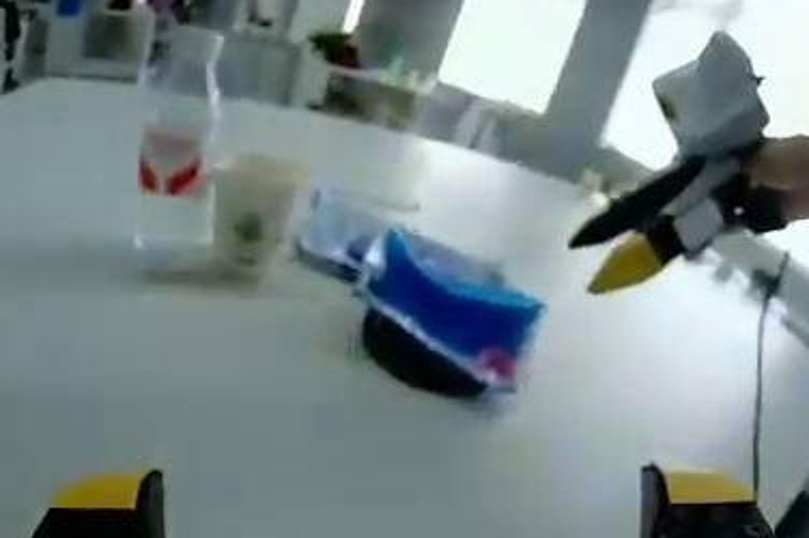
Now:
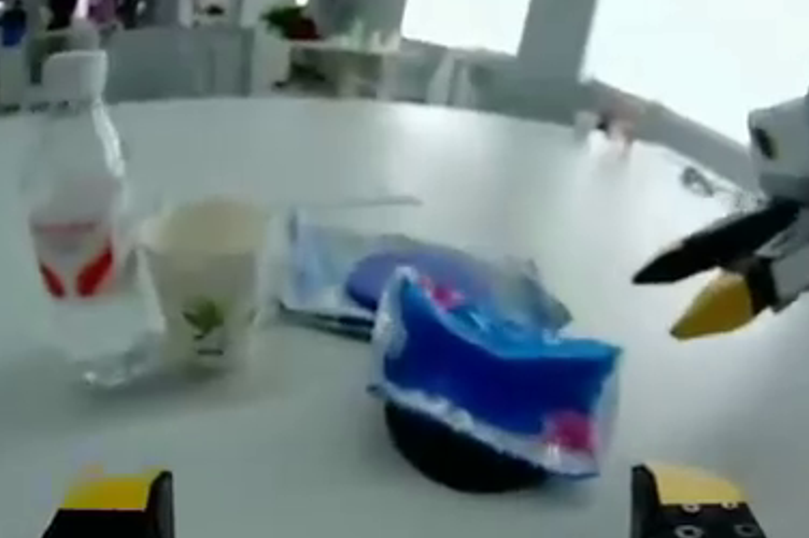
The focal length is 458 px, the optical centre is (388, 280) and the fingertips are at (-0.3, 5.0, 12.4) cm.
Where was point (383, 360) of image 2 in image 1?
[369, 279]
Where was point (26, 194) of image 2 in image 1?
[141, 112]
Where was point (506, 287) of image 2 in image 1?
[475, 272]
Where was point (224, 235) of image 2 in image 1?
[279, 174]
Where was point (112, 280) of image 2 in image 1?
[192, 189]
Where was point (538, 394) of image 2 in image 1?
[478, 328]
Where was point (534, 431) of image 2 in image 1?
[472, 354]
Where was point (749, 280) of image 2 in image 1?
[650, 238]
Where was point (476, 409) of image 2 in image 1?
[432, 329]
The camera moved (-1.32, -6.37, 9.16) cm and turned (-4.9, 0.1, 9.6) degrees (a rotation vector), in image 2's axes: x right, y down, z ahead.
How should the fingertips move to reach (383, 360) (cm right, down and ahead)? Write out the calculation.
Match in image 1: (369, 279)
Lens distortion: small
Without the rotation = (369, 279) rotated by (4.9, -0.1, -9.6) degrees = (365, 243)
Parallax in y = 243 - 360 = -117 px
Pixels from centre = 243 - 280 = -37 px
Depth = (focal length * move down - pixels from centre * move ahead) / parallax = (458 * (-6.37) - (-37) * 9.16) / (-117) = (-2917.46 - (-338.92)) / (-117) = -2578.54 / (-117) = 22.0 cm
Right of the camera = (x - centre x) * depth / focal length = (383 - 388) * 22.0 / 458 = -0.2 cm
Down from the camera = (y - centre y) * depth / focal length = (360 - 280) * 22.0 / 458 = 3.8 cm
Offset = (right, down, depth) - fingertips = (-0.2, 3.8, 22.0) - (-0.3, 5.0, 12.4) = (0.1, -1.2, 9.6) cm
Would the fingertips close on that exact spot? no
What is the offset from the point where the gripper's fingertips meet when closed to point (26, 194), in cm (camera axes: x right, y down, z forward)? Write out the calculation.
Match in image 1: (141, 112)
Lens distortion: too large to triangulate
Depth by eye ~ 15.5 cm
Right of the camera ~ -16.2 cm
Down from the camera ~ -3.8 cm
Offset = (right, down, depth) - fingertips = (-16.2, -3.8, 15.5) - (-0.3, 5.0, 12.4) = (-15.9, -8.8, 3.1) cm
Would the fingertips close on that exact spot? no
